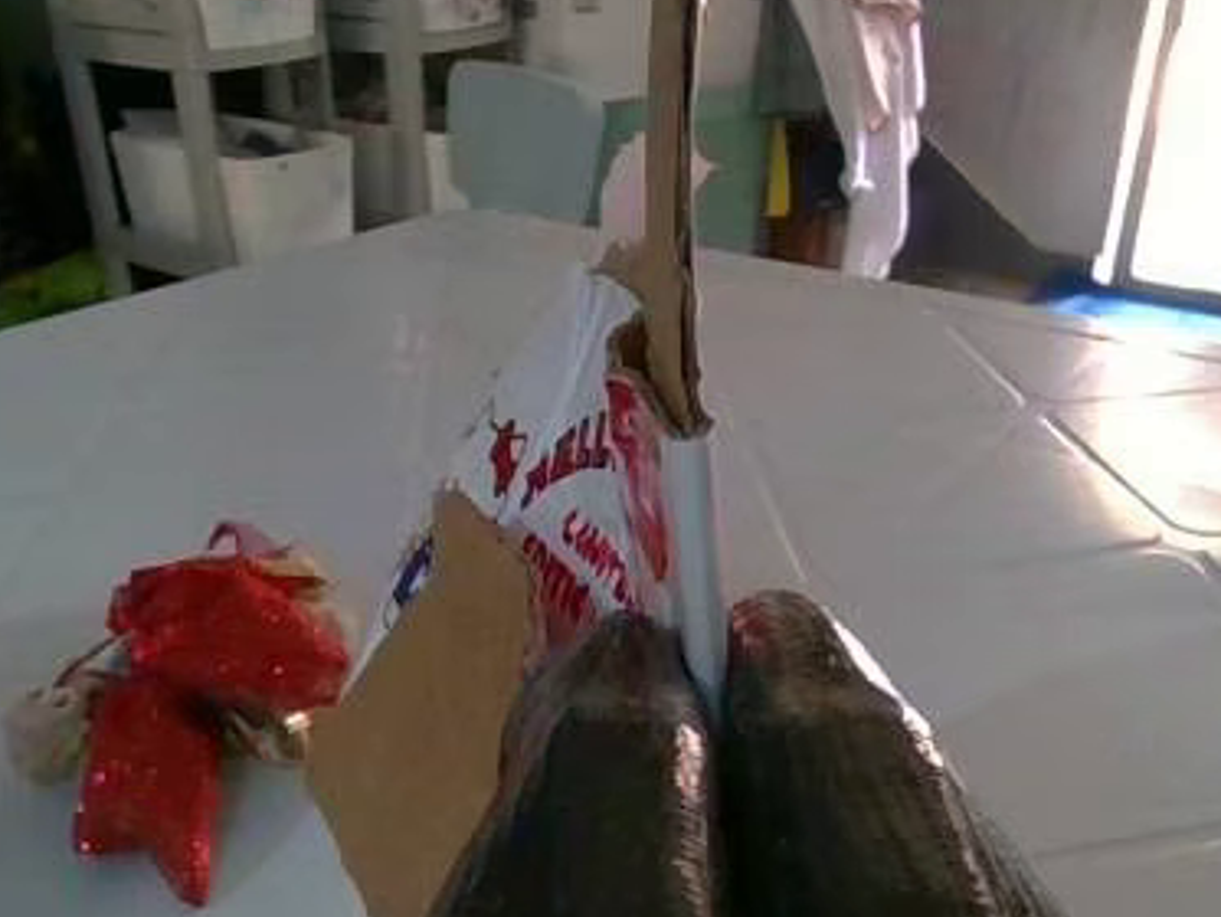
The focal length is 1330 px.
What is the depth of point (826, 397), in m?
0.506
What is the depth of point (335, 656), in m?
0.280
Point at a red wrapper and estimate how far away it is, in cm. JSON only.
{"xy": [152, 781], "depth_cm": 25.6}
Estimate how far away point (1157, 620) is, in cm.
35.9
